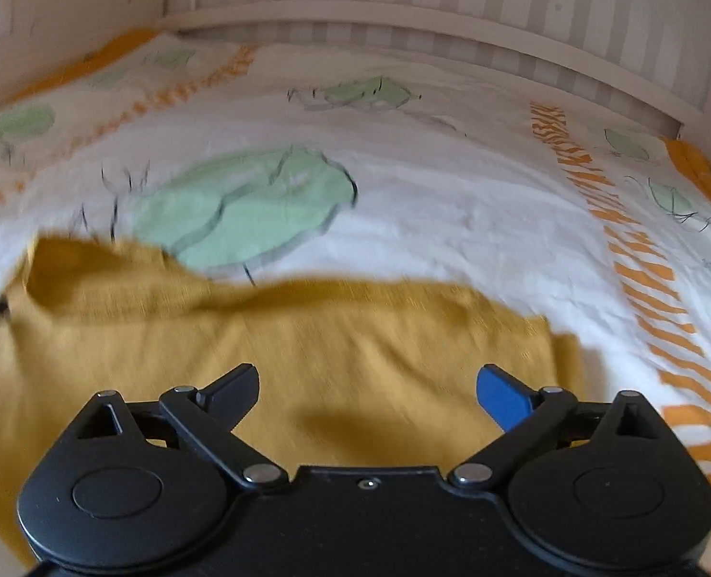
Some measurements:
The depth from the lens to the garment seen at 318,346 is 18 centimeters.
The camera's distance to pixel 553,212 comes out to 32 centimeters.
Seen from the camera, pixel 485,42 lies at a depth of 71 centimeters.
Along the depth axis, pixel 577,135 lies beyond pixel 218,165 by 24 centimeters.
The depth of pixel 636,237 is 32 centimeters.
